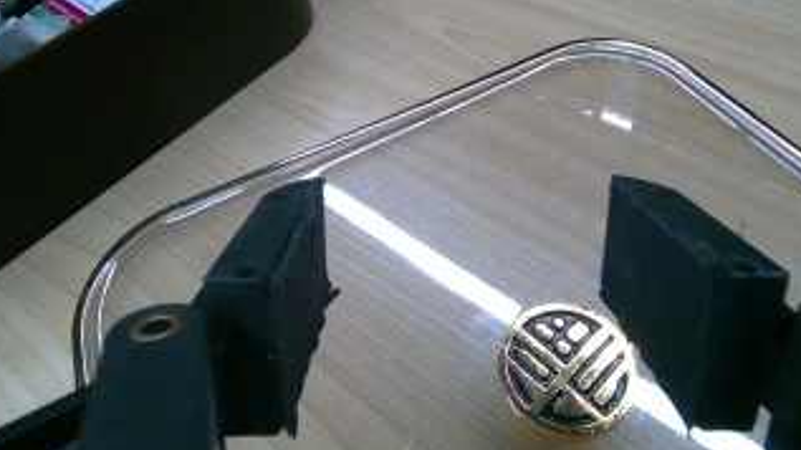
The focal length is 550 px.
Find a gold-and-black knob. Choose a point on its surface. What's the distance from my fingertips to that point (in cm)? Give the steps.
Where the fingertips would meet: at (461, 208), depth: about 11.2 cm
Gold-and-black knob: at (567, 367), depth: about 13.0 cm
Ahead = object depth - fingertip depth = 13.0 - 11.2 = 1.8 cm
Right of the fingertips: about 2.7 cm
Down from the fingertips: about 3.9 cm
Straight-line distance = sqrt(ahead^2 + right^2 + down^2) = sqrt(1.8^2 + 2.7^2 + 3.9^2) = 5.1 cm
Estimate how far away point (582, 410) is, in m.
0.125
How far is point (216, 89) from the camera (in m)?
0.243
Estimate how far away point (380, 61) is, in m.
0.260
